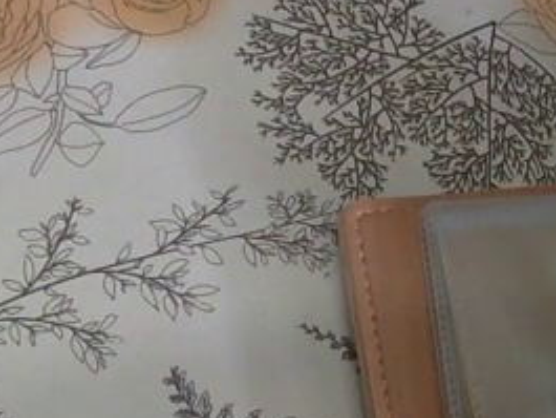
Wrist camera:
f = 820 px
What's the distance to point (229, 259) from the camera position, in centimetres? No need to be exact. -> about 17 centimetres
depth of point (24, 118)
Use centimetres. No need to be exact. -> about 17 centimetres
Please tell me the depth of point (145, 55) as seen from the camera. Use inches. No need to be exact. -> about 7 inches
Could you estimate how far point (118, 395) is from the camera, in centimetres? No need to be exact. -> about 16 centimetres
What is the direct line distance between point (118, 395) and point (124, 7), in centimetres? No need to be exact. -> about 9 centimetres
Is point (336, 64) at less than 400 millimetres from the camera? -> yes
